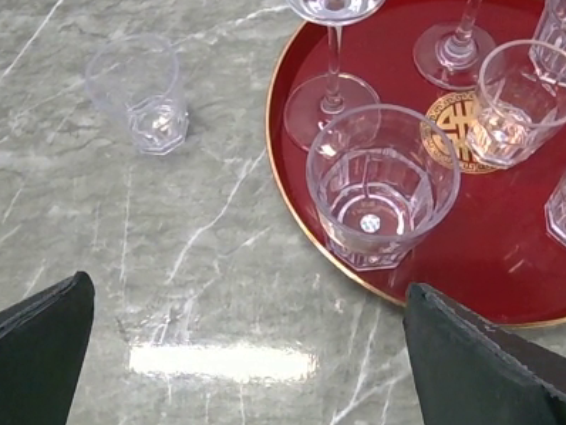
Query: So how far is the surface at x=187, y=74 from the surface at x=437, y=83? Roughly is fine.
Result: 20 centimeters
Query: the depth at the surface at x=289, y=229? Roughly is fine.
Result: 40 centimeters
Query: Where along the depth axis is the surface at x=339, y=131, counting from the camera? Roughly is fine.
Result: 33 centimeters
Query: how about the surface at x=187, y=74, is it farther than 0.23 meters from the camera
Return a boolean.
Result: true
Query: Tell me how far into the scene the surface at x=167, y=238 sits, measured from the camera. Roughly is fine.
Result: 40 centimeters
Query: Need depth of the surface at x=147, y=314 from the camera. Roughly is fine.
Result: 38 centimeters
